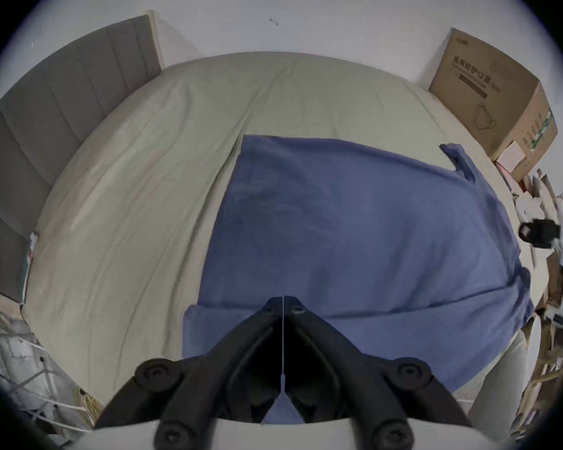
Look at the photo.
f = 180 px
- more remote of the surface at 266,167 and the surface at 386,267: surface at 266,167
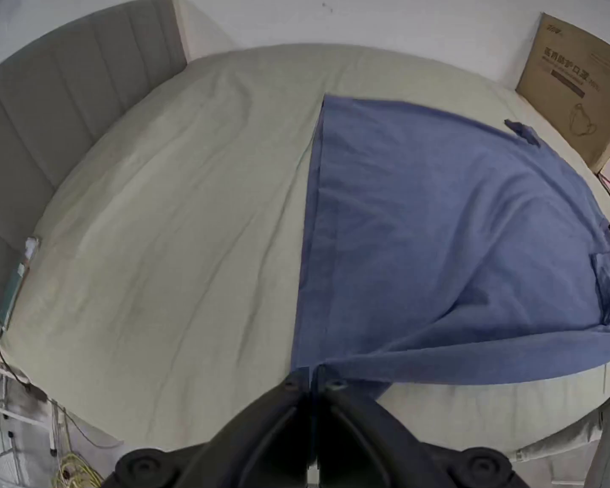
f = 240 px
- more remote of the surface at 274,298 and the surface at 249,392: surface at 274,298
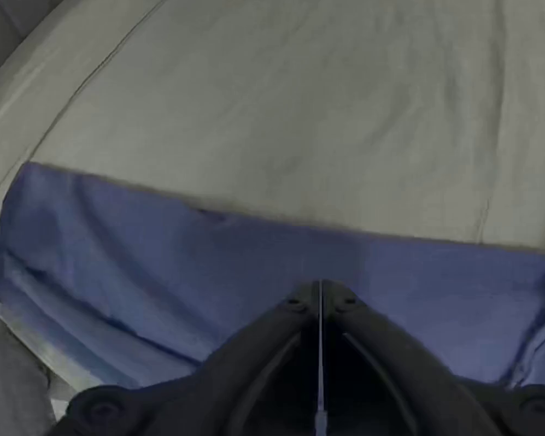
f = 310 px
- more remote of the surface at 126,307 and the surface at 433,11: surface at 433,11
